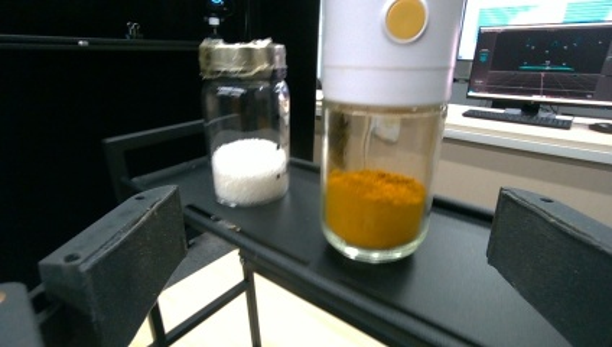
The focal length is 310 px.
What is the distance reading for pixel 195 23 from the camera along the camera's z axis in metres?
1.354

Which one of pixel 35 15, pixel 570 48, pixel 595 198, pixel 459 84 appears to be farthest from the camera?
pixel 459 84

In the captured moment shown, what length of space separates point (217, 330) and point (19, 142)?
914 mm

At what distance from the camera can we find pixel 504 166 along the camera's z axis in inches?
53.67

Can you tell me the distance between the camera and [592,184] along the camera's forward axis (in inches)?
47.09

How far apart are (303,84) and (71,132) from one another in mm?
875

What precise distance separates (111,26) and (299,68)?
2.328 ft

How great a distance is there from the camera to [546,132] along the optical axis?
1329 millimetres

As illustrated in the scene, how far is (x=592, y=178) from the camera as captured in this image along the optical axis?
46.83 inches

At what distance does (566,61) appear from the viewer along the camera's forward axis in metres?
1.493

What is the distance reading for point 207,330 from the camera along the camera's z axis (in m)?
0.495

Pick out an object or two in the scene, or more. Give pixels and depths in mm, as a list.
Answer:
- monitor (541,65): 1555 mm

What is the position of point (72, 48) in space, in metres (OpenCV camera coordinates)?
(-0.757, -0.406, 1.014)

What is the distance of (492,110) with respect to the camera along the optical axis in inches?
67.69

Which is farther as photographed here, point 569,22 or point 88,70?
point 569,22

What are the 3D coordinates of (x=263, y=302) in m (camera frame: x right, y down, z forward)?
(-0.074, 0.228, 0.551)

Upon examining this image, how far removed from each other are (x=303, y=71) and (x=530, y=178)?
1063mm

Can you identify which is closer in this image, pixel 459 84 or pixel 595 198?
pixel 595 198
